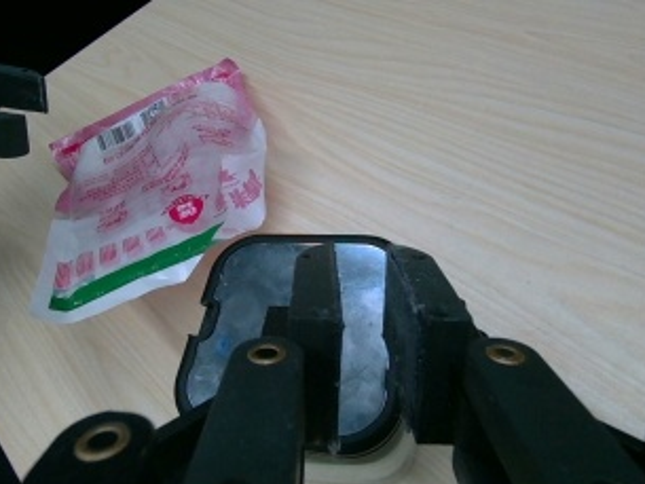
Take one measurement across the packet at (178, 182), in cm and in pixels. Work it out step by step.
True size ≈ 13.7 cm
Edges: (46, 246), (265, 140)
Size in the image = sqrt((265 - 46)^2 + (246 - 140)^2) = 243 px
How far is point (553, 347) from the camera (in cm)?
21.4
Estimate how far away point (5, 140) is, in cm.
22.3
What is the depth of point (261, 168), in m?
0.271
